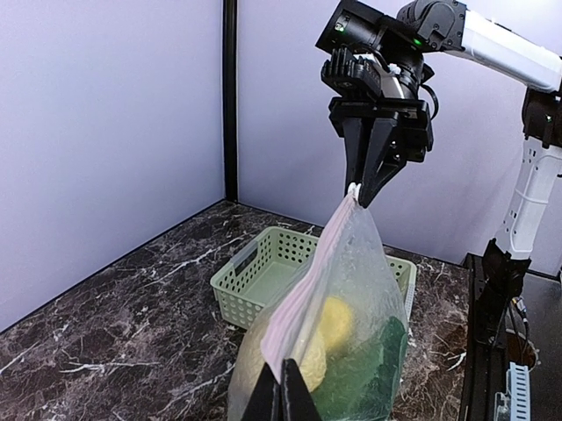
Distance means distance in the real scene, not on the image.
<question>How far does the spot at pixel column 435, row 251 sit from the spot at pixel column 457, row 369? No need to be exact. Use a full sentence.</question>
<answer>The 3D distance between the spot at pixel column 457, row 369 and the spot at pixel column 435, row 251 comes to 40 cm.</answer>
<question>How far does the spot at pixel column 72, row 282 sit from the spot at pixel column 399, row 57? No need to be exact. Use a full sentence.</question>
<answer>The 3D distance between the spot at pixel column 399, row 57 and the spot at pixel column 72, row 282 comes to 70 cm.</answer>
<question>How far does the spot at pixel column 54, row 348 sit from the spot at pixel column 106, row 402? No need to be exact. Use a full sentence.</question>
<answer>The 3D distance between the spot at pixel column 106, row 402 and the spot at pixel column 54, row 348 comes to 15 cm.</answer>
